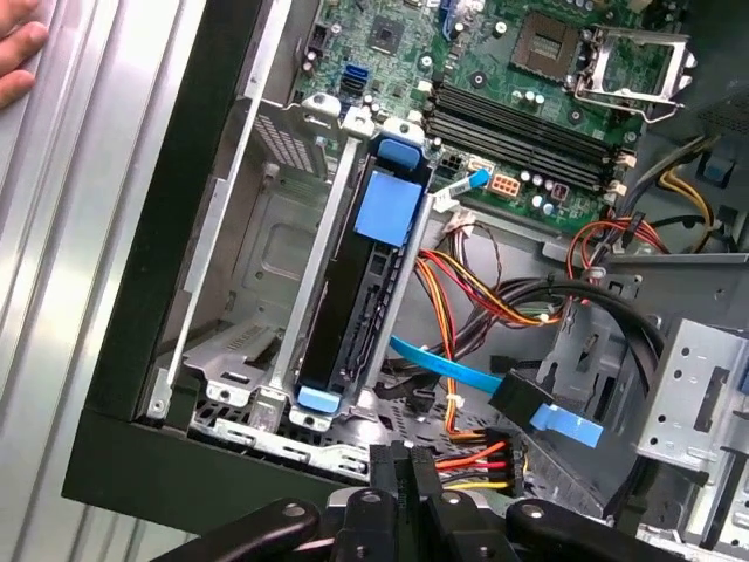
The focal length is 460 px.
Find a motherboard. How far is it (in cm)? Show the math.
Pixel: (480, 70)
Edges: (313, 33), (642, 123)
Apparent span = sqrt((642 - 313)^2 + (123 - 33)^2) = 341 px
Actual span ≈ 24.2 cm
Distance = focal length * actual span / apparent span = 460 * 24.2 / 341 = 32.6 cm
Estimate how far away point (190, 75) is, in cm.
16.4
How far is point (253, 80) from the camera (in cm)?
17.2
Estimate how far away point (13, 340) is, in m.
0.335
